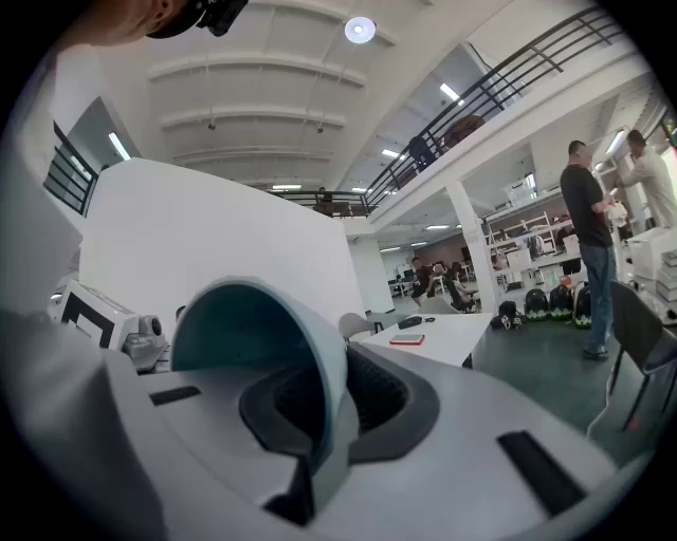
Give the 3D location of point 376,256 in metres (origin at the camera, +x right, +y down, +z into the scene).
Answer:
(1.195, -0.409, 5.698)

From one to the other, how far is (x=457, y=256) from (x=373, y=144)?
207.27 inches

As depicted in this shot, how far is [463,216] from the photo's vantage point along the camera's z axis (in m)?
2.125

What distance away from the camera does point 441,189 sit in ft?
7.828

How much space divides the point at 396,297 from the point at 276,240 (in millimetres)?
6036

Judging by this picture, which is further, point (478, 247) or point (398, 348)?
point (478, 247)

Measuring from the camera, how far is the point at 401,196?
3132mm

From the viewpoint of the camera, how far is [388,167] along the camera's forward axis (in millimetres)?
3512

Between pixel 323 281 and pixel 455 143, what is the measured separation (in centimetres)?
339.4

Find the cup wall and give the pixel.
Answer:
[257,323]

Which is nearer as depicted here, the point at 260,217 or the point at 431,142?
the point at 260,217

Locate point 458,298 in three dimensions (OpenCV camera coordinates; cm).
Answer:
(225.8, 60.8, 270.0)

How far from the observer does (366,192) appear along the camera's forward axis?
14.872 feet

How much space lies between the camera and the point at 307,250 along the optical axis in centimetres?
187.1

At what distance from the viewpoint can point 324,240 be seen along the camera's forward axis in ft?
6.632

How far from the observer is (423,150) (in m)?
2.632

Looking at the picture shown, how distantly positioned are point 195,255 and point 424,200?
11.730 ft

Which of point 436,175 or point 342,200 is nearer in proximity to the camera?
point 436,175
